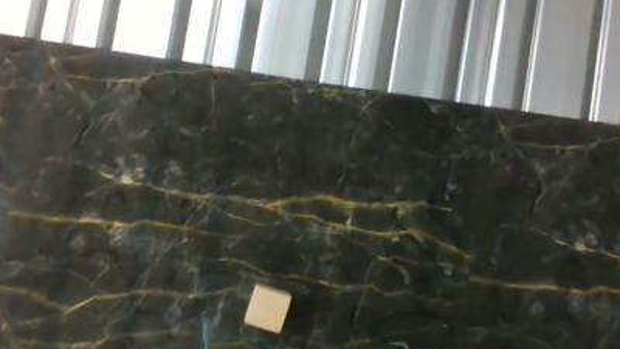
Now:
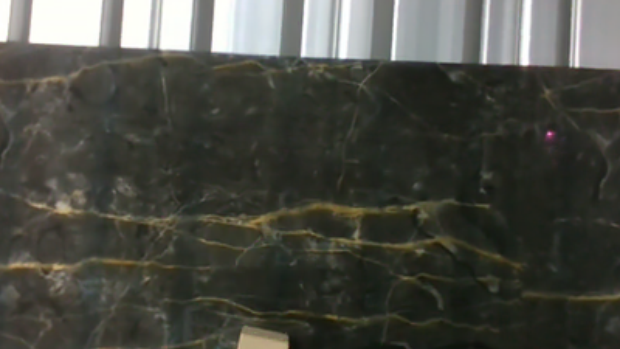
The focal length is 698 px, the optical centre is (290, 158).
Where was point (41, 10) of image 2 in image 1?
[123, 26]
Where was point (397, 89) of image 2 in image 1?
[390, 114]
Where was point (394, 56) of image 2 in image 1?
[390, 89]
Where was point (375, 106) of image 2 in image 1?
[373, 125]
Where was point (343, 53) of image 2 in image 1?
[352, 83]
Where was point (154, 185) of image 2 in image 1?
[198, 169]
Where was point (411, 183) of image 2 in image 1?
[394, 187]
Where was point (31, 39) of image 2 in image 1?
[113, 48]
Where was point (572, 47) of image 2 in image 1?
[525, 96]
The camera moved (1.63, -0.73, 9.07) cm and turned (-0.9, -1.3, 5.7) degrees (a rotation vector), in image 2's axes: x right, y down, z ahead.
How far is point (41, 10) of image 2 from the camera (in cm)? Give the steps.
Same point in image 1: (123, 26)
Lens distortion: small
Without the rotation = (123, 26) rotated by (0.9, 1.3, -5.7) degrees = (126, 32)
Shift in x = 126 - 41 = 85 px
Pixels from centre = 126 - 290 = -164 px
Depth = (focal length * move right - pixels from centre * move ahead) / shift = (698 * 1.63 - (-164) * 9.07) / 85 = (1137.74 - (-1487.48)) / 85 = 2625.22 / 85 = 30.9 cm
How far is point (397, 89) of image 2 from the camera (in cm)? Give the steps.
Same point in image 1: (390, 114)
Lens distortion: small
Without the rotation = (390, 114) rotated by (0.9, 1.3, -5.7) degrees = (401, 92)
Shift in x = 401 - 397 = 4 px, too small to triangulate
Estimated depth ≈ 29.8 cm
